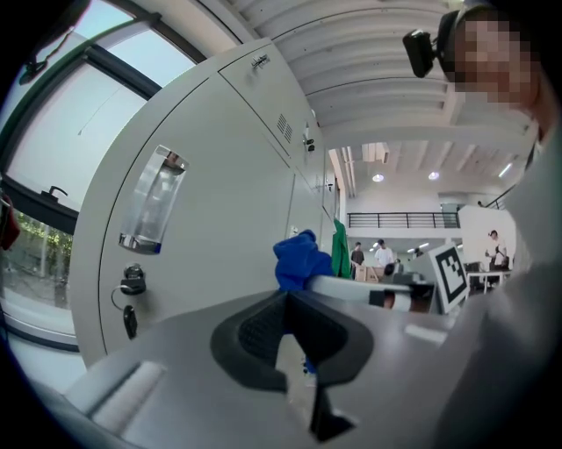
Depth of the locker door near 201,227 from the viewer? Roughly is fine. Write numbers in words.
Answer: Fifteen centimetres.
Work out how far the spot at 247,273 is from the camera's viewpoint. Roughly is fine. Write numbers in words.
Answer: Twenty-one centimetres.
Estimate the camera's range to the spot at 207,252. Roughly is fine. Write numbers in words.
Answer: Sixteen centimetres.
